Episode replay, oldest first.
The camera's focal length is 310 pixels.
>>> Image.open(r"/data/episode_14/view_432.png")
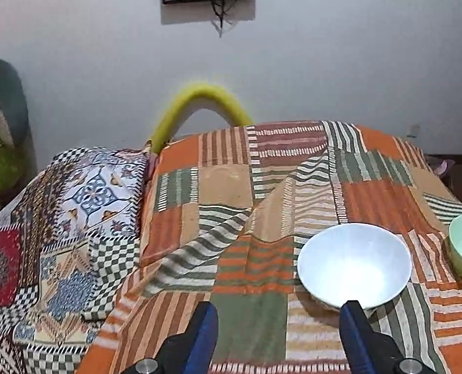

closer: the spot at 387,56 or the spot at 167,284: spot at 167,284
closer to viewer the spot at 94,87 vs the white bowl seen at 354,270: white bowl seen at 354,270
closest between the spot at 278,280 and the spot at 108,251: spot at 278,280
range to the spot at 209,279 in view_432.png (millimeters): 413
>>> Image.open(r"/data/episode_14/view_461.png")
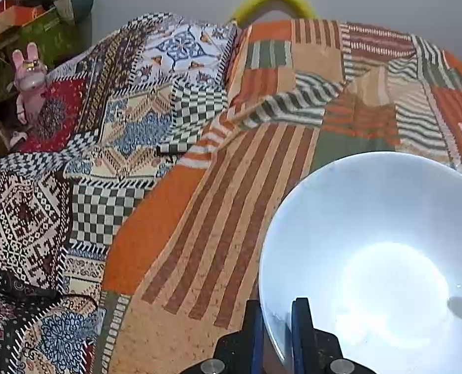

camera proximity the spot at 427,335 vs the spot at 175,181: spot at 427,335
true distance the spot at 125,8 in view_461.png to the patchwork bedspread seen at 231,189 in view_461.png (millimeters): 1393
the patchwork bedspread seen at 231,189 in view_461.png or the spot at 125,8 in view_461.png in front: patchwork bedspread seen at 231,189 in view_461.png
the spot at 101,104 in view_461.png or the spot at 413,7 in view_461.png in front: spot at 101,104 in view_461.png
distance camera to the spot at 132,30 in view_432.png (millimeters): 1182
